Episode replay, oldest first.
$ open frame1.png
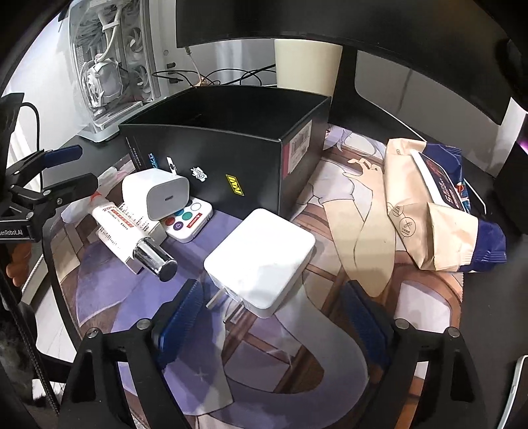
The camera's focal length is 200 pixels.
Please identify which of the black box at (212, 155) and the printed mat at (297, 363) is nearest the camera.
the printed mat

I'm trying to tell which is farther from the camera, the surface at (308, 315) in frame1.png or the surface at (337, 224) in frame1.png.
the surface at (337, 224) in frame1.png

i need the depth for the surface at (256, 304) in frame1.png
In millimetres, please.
93 millimetres

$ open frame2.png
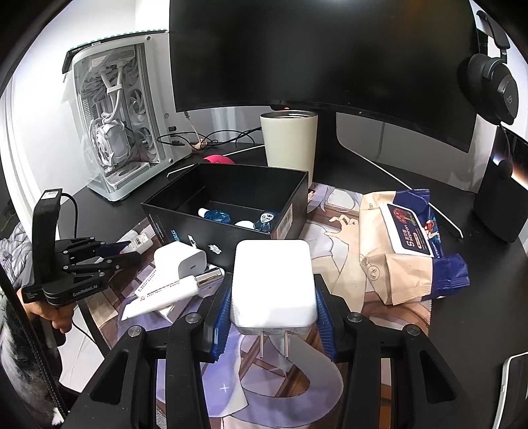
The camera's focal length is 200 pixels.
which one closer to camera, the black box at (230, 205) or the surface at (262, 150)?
the black box at (230, 205)

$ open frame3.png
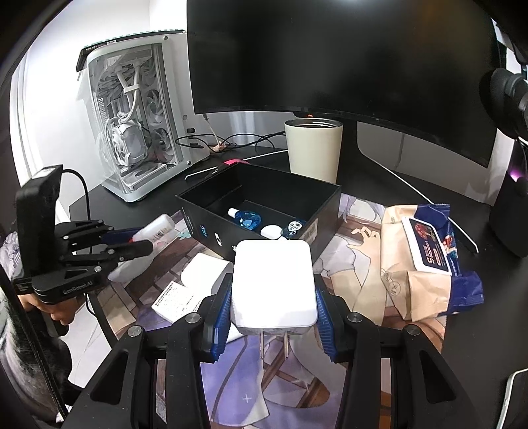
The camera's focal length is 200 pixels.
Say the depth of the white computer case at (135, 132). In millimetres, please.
378 millimetres

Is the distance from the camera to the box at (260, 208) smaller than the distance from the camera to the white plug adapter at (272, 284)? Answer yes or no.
no

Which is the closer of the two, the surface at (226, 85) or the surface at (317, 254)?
the surface at (317, 254)

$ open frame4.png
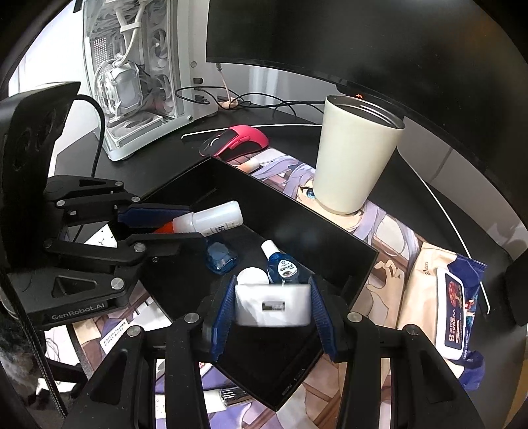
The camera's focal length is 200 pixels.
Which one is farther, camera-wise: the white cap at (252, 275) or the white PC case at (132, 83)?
the white PC case

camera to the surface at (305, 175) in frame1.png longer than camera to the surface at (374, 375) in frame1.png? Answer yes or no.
yes

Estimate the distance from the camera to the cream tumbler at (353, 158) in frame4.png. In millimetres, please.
171 millimetres

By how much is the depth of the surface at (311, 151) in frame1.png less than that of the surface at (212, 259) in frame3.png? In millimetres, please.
53 millimetres

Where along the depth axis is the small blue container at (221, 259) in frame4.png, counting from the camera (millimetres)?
180 millimetres

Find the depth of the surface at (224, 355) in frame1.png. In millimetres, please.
96 millimetres

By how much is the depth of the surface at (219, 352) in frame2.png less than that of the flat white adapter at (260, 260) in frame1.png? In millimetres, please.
38 millimetres

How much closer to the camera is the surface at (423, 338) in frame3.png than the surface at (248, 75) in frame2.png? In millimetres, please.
227 millimetres

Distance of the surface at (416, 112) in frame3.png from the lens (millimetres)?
195 millimetres

